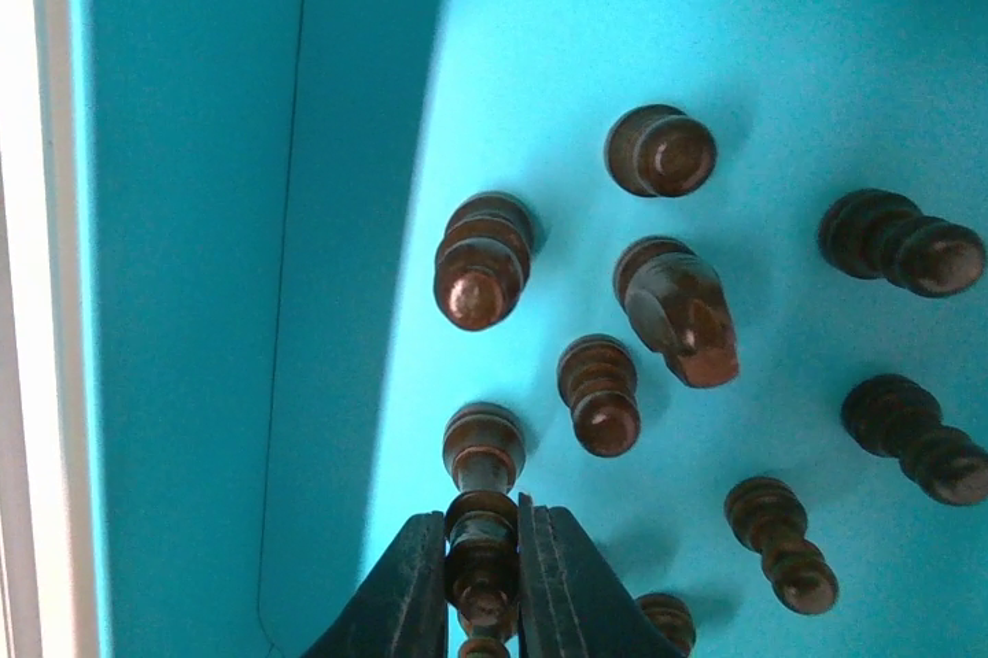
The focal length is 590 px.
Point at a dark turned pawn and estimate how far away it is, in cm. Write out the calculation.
Position in the image: (891, 411)
Edges: (901, 469), (940, 416)
Apparent span = √((940 − 901)² + (469 − 416)²) = 66 px
Actual span ≈ 1.2 cm
Depth = focal length × actual span / apparent span = 590 × 1.2 / 66 = 10.7 cm
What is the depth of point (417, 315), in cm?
12.1
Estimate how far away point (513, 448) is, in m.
0.123
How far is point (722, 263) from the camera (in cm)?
11.1
